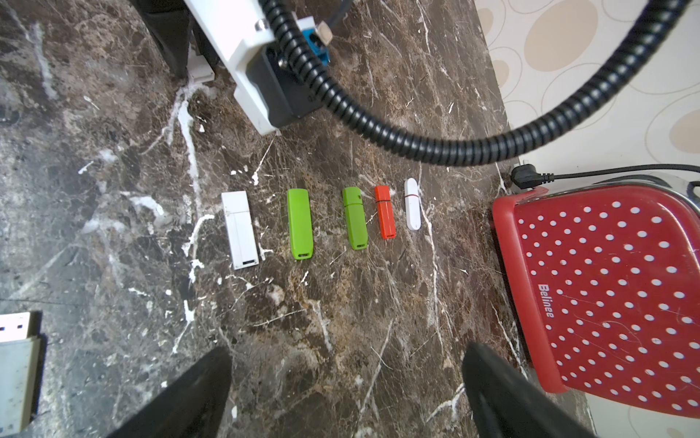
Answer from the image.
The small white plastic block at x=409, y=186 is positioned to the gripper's right.
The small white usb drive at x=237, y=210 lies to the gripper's left.
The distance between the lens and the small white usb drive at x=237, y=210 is 191 mm.
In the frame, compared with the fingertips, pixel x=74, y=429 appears lower.
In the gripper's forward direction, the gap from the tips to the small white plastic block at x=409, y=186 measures 220 mm.
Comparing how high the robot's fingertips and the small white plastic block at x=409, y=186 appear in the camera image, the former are lower.
